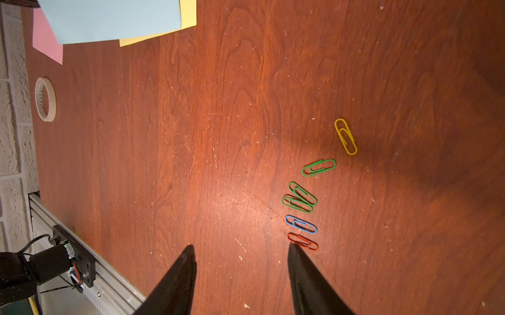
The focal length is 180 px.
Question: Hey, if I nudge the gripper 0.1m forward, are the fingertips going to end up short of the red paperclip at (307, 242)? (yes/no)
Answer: no

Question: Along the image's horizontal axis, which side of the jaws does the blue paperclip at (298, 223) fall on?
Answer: right

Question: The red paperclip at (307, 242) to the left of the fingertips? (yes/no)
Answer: no

